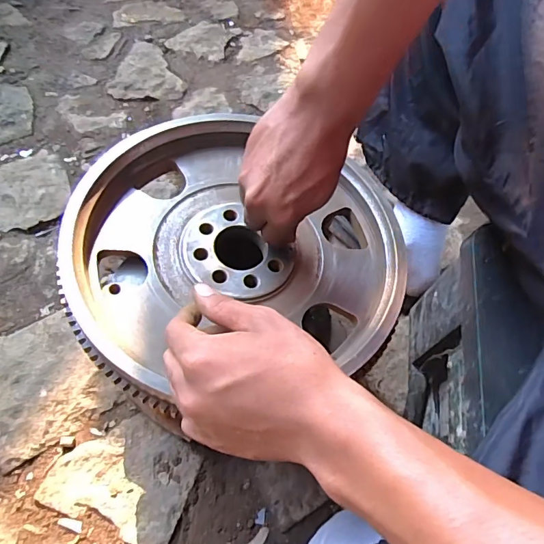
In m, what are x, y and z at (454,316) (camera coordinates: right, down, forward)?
(0.205, 0.050, 0.501)

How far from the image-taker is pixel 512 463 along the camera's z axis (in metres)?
0.263

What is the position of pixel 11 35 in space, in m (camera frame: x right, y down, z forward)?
(-0.573, -0.519, 0.976)

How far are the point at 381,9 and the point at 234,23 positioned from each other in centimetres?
91.1

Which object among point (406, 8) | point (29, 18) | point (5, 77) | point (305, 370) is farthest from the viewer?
point (29, 18)

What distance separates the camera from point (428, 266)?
62.4cm

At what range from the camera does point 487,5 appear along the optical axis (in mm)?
372

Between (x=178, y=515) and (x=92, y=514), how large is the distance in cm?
10.4

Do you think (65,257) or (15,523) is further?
(15,523)

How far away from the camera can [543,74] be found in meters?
0.353

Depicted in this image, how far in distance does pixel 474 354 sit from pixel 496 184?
0.157m

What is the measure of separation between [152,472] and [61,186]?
1.690 ft

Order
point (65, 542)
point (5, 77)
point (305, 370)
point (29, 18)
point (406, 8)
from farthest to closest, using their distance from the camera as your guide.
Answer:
point (29, 18), point (5, 77), point (65, 542), point (406, 8), point (305, 370)

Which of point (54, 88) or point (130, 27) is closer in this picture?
point (54, 88)

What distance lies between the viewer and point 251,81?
949mm

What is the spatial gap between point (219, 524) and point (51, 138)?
28.98 inches

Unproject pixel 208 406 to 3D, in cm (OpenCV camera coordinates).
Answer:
(-3.6, 7.6, 25.0)

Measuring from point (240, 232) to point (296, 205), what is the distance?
10.7 centimetres

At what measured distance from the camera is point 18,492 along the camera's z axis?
553 mm

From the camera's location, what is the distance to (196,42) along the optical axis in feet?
3.295

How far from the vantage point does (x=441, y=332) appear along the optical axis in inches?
20.75

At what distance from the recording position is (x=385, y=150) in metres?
0.585
